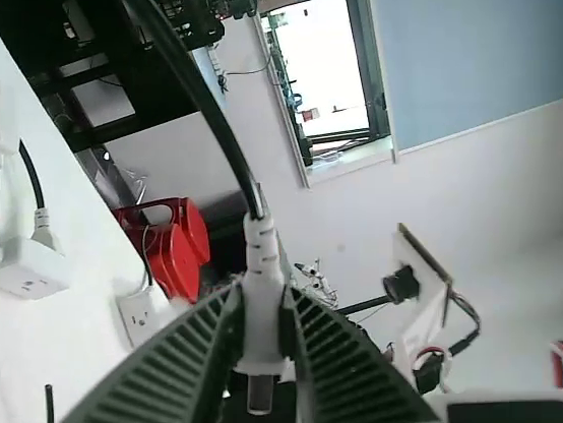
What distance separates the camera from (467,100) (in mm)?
2150

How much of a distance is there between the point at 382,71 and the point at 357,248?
0.969m

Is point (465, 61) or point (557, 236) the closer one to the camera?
point (465, 61)

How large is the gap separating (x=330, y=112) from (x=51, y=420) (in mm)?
2073

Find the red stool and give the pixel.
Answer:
(175, 242)

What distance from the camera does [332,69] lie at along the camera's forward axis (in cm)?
211.7

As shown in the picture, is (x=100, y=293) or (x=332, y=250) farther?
(x=332, y=250)

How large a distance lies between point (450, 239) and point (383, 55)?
114.7cm

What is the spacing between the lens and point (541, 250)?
2732mm

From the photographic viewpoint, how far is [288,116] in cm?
212.3

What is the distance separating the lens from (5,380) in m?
0.255

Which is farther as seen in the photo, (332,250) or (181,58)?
(332,250)

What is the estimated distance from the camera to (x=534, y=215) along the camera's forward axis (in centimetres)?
258.3

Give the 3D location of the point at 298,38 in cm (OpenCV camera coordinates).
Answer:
(7.5, -77.1, 203.3)

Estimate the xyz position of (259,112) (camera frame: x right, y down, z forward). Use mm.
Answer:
(-100, -453, 2086)

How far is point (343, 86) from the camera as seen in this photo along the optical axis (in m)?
2.163

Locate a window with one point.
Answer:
(327, 73)

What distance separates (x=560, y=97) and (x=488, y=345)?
4.944 feet

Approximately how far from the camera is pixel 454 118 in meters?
2.190
